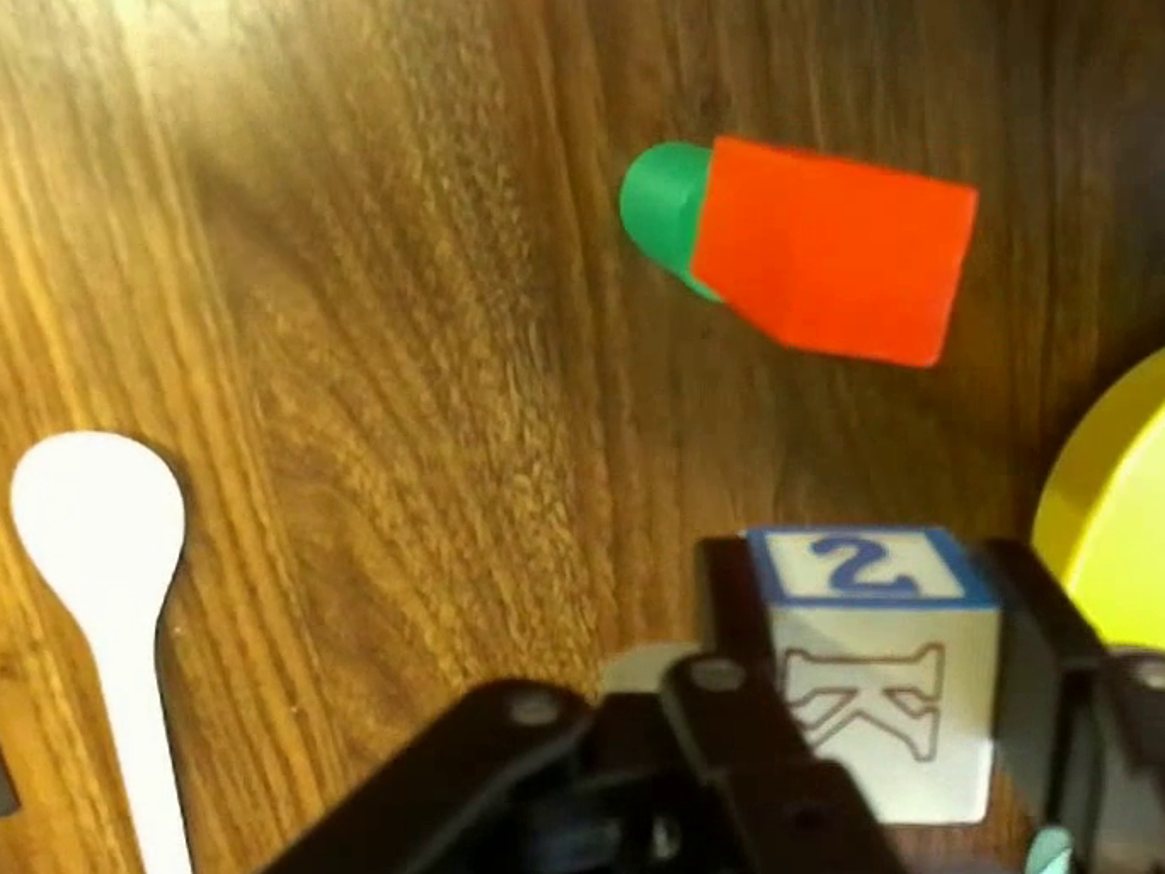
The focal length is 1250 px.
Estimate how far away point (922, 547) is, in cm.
17.0
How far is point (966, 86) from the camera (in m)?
0.319
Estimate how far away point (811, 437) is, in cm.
34.5
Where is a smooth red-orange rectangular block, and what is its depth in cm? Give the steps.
Pixel: (838, 251)
Endpoints: (809, 349), (848, 161)
Size in the image = √((848 − 809)² + (349 − 161)²) = 192 px
True size ≈ 3.1 cm
Depth = focal length × true size ÷ size in the image = 1250 × 3.1 ÷ 192 = 20.2 cm
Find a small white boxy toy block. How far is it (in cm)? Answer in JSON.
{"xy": [889, 719], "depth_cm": 15.5}
